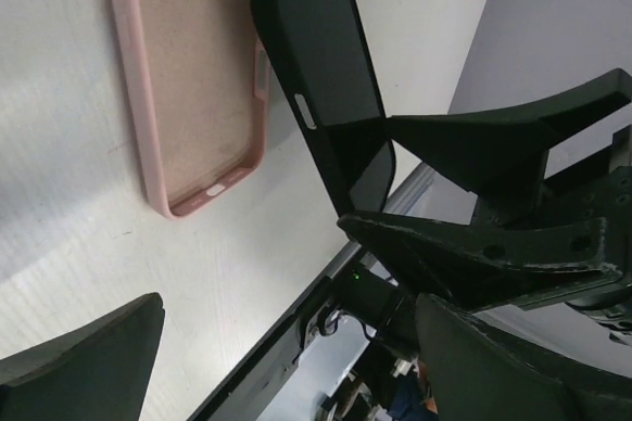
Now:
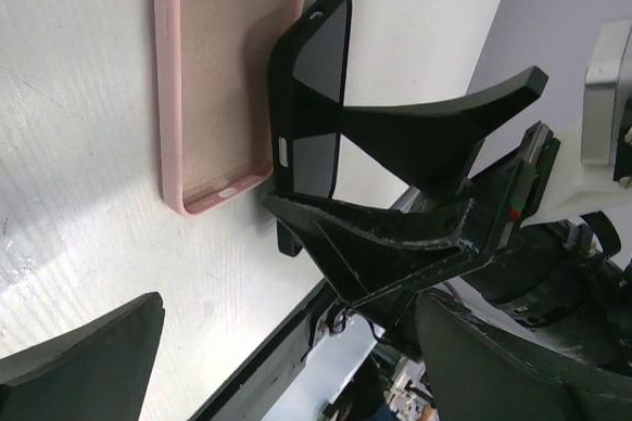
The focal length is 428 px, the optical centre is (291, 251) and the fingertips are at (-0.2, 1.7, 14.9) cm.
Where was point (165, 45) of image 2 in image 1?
[130, 52]
